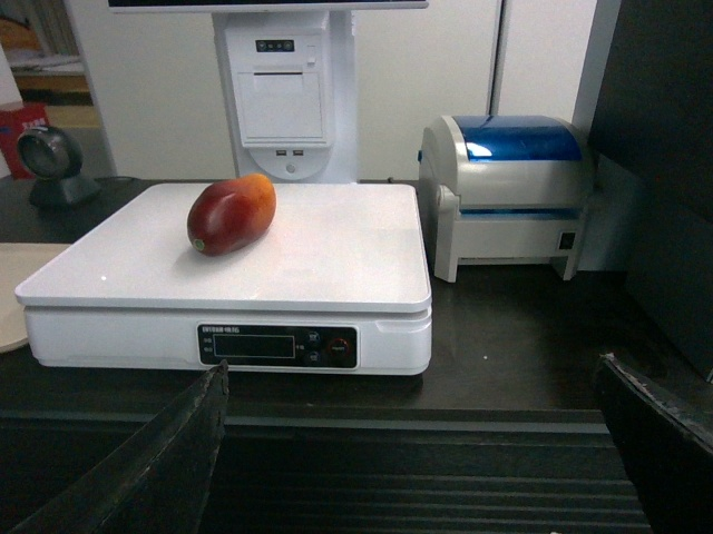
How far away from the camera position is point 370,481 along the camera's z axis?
42.0 cm

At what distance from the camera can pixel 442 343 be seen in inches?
17.82

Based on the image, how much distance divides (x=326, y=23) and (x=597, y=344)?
480 mm

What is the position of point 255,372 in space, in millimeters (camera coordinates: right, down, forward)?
(-101, 85, 412)

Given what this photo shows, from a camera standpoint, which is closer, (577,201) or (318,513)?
(318,513)

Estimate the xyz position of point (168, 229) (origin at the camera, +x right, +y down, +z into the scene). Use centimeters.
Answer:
(-21.2, -5.3, 48.0)

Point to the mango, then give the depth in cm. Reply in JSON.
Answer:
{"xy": [231, 215], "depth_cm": 40.1}

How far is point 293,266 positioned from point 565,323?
293mm

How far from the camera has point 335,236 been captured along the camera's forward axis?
46.5 cm

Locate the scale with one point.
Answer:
[335, 261]

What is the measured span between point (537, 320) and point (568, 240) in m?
0.108

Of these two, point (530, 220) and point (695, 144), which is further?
point (530, 220)

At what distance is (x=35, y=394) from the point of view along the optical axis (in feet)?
1.297

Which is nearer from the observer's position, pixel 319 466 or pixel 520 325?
pixel 319 466

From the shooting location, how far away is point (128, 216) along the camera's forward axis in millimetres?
513

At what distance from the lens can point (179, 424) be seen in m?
0.078

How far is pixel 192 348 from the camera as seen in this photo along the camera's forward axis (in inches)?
14.95

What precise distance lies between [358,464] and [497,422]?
130mm

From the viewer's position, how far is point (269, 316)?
366 mm
